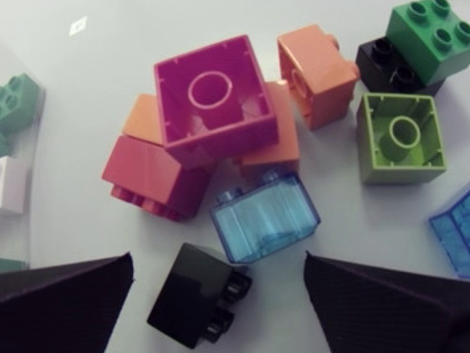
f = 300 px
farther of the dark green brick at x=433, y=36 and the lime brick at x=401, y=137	the lime brick
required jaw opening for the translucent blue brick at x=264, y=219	2.1 cm
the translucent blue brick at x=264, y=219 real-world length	3.2 cm
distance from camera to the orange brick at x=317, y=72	10.1 cm
